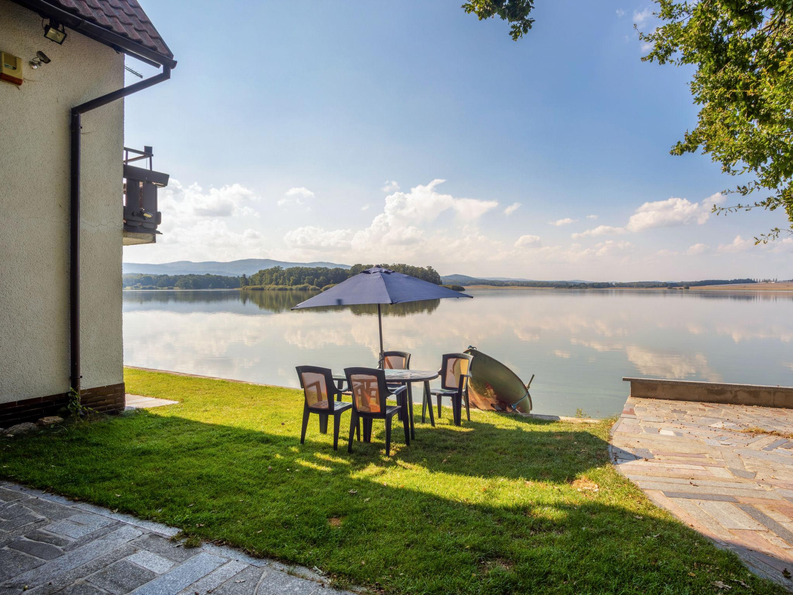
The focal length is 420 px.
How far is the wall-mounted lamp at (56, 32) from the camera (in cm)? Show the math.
Edge pixels: (43, 26), (66, 37)
True size ≈ 28.4 cm
Apparent size = √((66 − 43)² + (37 − 26)²) = 25 px
Distance from the camera = focal length × true size / apparent size = 420 × 28.4 / 25 = 477.1 cm
